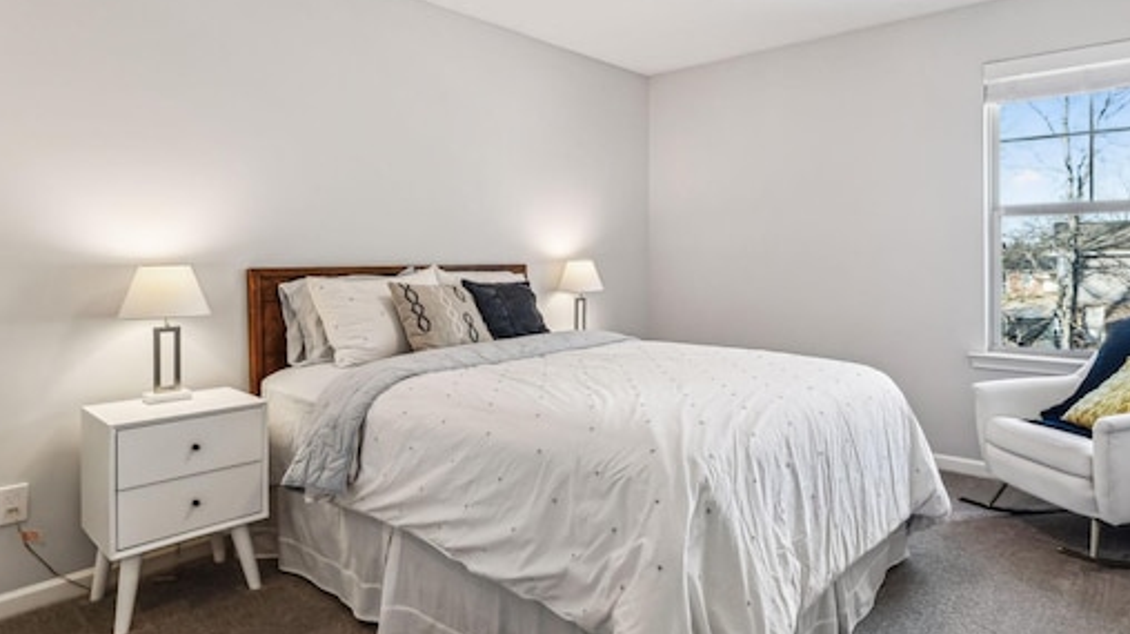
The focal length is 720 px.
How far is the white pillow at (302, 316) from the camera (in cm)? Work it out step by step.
Endpoints: (298, 278), (309, 365)
True size ≈ 36.6 cm
Size in the image = √((309 − 298)² + (365 − 278)²) = 88 px
Depth = focal length × true size / size in the image = 720 × 36.6 / 88 = 299.5 cm
